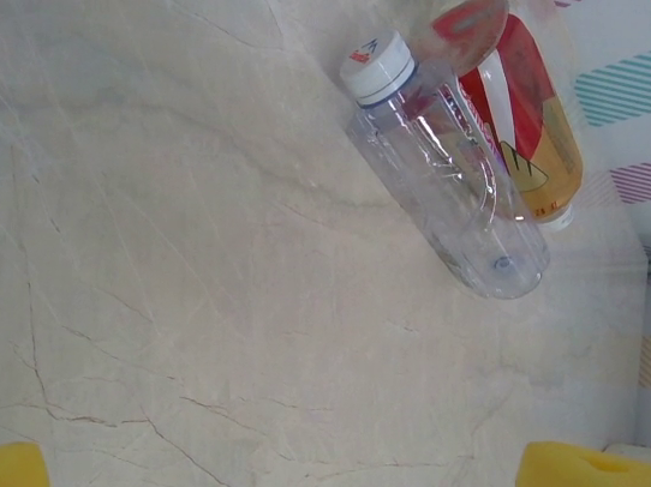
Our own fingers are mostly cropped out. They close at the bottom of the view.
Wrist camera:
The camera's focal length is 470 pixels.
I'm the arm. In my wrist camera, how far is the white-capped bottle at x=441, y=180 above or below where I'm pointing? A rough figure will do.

A correction of 17 mm up.

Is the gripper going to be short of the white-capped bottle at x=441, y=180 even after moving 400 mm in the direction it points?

no

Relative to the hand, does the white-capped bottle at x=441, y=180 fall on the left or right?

Right for the white-capped bottle at x=441, y=180.

